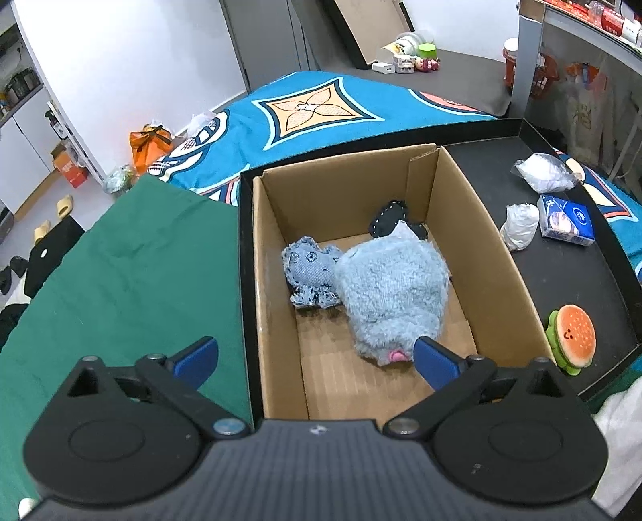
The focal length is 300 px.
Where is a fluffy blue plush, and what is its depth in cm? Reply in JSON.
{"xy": [391, 299], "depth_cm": 17.6}
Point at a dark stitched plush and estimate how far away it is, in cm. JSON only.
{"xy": [391, 219], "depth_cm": 25.3}
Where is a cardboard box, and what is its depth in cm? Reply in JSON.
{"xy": [502, 257], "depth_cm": 16.0}
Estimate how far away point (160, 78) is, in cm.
104.7
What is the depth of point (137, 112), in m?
1.050
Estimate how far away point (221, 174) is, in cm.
40.5
